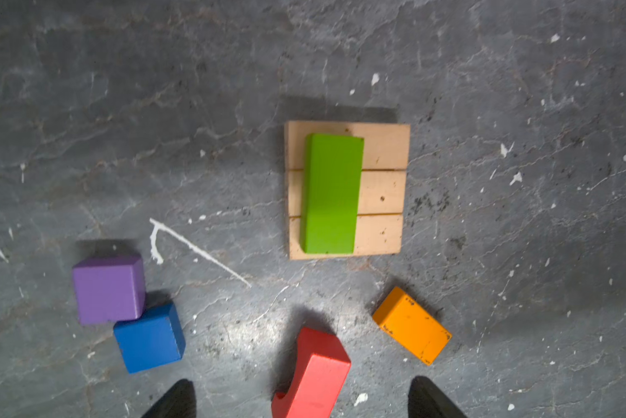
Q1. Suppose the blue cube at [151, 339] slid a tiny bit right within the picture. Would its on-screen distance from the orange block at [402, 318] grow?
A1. no

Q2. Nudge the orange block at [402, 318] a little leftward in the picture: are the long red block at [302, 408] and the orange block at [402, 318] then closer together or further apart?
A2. closer together

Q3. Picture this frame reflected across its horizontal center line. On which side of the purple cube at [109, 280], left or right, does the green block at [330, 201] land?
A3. right

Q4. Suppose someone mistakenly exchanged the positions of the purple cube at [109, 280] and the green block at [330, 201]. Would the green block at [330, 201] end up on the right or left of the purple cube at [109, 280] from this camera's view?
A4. left

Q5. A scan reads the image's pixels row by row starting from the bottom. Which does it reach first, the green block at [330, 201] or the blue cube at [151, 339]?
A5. the blue cube

